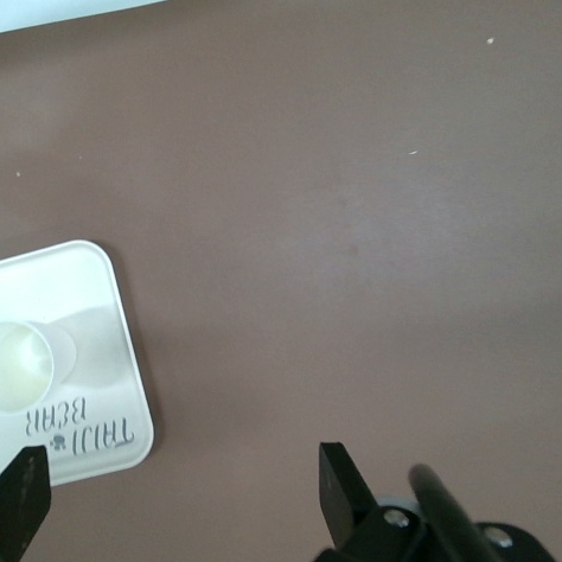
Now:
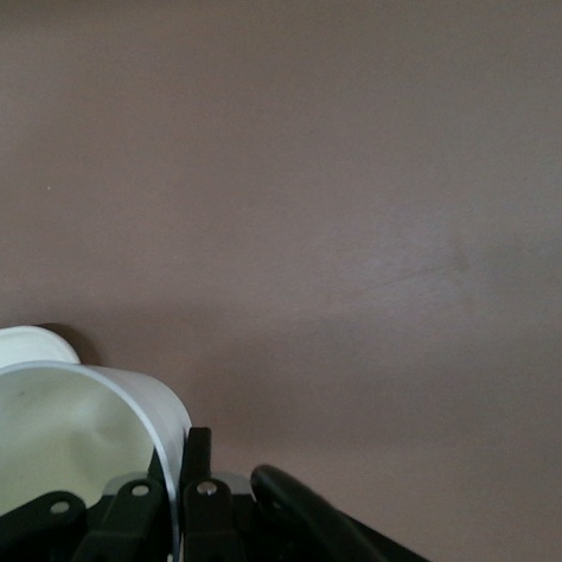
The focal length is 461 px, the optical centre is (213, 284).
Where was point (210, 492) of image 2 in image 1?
on the gripper
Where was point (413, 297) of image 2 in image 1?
[309, 203]
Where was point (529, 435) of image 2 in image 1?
[386, 280]
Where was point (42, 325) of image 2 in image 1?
[88, 240]
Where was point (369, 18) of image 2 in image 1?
[270, 31]
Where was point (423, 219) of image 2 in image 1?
[313, 155]
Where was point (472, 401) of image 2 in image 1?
[350, 263]
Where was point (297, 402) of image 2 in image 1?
[244, 273]
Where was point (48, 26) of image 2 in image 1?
[69, 55]
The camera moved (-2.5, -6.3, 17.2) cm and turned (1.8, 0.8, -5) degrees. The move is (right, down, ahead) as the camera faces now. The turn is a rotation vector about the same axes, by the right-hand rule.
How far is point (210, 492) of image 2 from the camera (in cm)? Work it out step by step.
Same point in image 1: it moves with the camera, so can't triangulate
Depth ≈ 11.5 cm
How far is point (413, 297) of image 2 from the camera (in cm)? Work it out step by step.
Same point in image 1: (309, 203)
Lens distortion: small
Without the rotation = (309, 203) rotated by (-1.8, -0.8, 5) degrees = (308, 226)
Parallax in x = 308 - 413 = -105 px
Pixels from centre = 308 - 213 = 95 px
Depth = (focal length × move right - pixels from centre × move ahead) / parallax = (461 × (-2.5) - 95 × 17.2) / (-105) = (-1152.5 - 1634) / (-105) = -2786.5 / (-105) = 26.5 cm
